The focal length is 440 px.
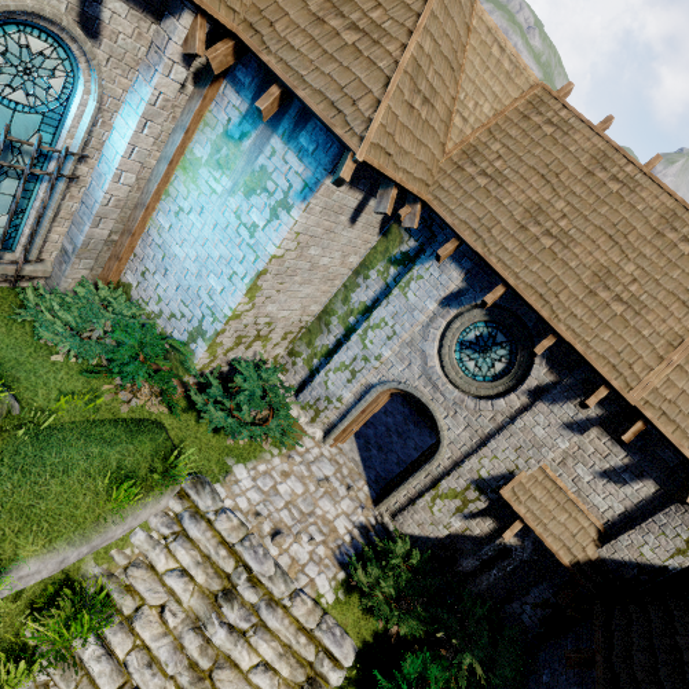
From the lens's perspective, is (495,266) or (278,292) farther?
(278,292)

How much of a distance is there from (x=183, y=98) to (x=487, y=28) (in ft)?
19.9

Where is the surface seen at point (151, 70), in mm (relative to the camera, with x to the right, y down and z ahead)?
(-2898, -4133, 7201)

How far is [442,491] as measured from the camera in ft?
31.4

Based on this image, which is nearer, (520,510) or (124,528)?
(124,528)

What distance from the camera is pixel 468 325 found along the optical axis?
30.8ft

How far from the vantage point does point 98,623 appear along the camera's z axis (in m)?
6.91

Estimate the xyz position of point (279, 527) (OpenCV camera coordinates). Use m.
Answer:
(-1.28, 3.69, 8.71)

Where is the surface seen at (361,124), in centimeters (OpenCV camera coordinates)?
(26, -313, 654)

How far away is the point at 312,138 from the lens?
7.32m

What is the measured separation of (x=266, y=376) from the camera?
9.81 meters

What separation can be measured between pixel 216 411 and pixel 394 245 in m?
5.20

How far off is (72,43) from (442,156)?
248 inches

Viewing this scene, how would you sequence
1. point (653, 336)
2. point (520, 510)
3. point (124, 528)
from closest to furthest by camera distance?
point (124, 528) → point (653, 336) → point (520, 510)

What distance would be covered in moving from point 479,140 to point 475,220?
1.89 metres

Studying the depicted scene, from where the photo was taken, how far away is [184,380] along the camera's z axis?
926cm

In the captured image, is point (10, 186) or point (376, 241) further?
point (376, 241)

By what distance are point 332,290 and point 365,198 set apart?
8.88 feet

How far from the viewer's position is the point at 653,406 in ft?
24.2

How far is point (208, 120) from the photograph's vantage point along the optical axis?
8.34 meters

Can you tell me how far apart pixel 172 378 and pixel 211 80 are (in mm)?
5487

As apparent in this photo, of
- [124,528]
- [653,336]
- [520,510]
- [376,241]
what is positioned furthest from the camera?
[376,241]

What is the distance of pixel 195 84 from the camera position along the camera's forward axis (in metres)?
8.11
